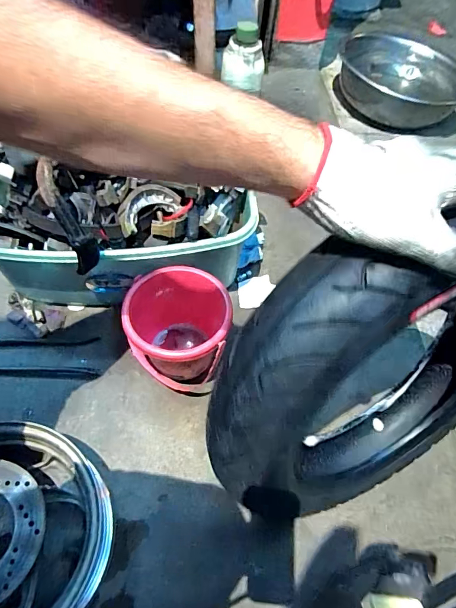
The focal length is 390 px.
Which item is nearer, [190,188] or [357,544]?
[357,544]

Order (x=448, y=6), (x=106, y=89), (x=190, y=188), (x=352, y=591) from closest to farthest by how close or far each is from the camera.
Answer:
(x=106, y=89), (x=352, y=591), (x=190, y=188), (x=448, y=6)

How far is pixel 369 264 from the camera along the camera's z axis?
261mm

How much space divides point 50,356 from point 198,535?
37.2 centimetres

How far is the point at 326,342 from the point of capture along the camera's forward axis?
0.850ft

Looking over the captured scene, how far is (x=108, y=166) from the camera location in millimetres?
263

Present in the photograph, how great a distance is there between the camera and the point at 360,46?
1.230m

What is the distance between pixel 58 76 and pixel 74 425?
47.0cm

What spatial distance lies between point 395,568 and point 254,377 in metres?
0.259

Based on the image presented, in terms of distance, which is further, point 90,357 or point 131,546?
point 90,357

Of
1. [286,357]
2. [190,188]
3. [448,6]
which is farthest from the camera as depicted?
[448,6]

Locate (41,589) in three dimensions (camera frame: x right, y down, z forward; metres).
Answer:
(-0.223, 0.341, 0.407)

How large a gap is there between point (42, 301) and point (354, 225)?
0.589m

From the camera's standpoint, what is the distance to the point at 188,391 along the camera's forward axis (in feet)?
1.967

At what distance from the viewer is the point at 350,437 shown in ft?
1.764

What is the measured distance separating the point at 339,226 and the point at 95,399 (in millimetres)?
481

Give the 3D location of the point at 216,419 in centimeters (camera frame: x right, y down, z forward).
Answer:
(-1.0, 9.7, 30.4)

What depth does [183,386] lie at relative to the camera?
23.69 inches

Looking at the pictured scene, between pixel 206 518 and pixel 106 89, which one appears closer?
pixel 106 89

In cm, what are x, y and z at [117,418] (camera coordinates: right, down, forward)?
(-17.2, 18.2, 56.9)

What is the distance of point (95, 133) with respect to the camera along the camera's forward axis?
24.6 centimetres

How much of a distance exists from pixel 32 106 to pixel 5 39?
0.030 m

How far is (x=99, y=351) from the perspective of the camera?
2.093ft
